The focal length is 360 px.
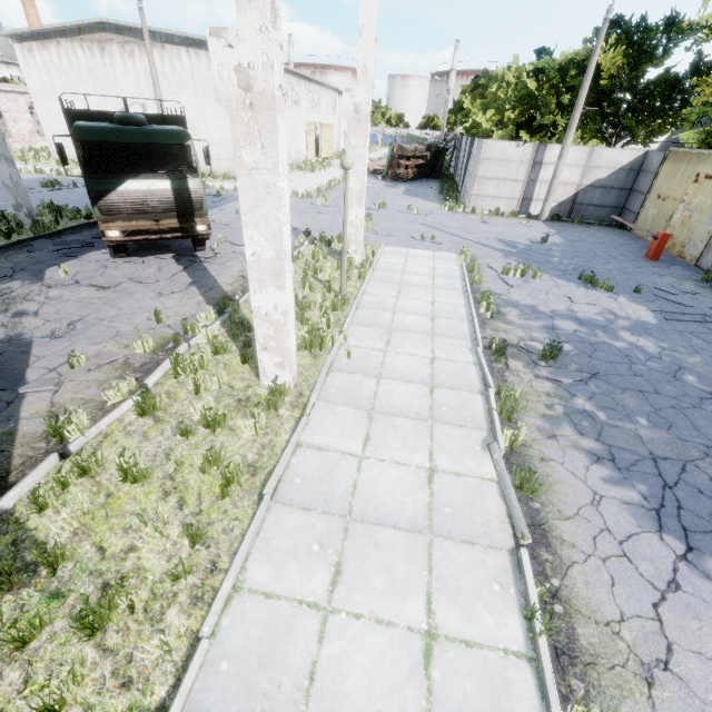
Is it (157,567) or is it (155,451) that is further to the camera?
(155,451)

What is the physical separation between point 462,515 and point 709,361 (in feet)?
25.6

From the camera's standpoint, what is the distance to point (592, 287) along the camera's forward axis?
38.3ft

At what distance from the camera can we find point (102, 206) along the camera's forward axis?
9.53 metres

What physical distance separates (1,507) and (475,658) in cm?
542

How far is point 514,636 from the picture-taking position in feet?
11.3

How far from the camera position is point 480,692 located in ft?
10.1

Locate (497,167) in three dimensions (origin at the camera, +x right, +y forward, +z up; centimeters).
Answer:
(807, 2025, 1073)

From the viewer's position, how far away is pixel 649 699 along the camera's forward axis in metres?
3.11

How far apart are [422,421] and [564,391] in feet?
10.1

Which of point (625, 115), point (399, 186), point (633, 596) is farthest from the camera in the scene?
point (399, 186)

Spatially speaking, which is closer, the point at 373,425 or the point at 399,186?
the point at 373,425

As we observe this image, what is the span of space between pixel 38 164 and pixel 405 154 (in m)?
29.1

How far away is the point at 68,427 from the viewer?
4906mm

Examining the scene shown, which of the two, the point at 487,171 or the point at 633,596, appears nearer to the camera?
the point at 633,596

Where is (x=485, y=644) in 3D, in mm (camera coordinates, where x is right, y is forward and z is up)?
(1231, 3381, -2742)

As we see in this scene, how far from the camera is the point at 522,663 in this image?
3275 mm

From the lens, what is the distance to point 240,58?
3.99 m

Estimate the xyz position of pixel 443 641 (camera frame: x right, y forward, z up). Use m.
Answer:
(0.83, 3.39, -2.71)

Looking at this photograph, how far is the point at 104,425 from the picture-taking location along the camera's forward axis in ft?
17.6

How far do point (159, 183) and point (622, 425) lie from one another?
12.3 meters

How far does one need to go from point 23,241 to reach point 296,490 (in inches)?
566

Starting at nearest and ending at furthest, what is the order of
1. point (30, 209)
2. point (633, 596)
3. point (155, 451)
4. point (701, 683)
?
point (701, 683) < point (633, 596) < point (155, 451) < point (30, 209)
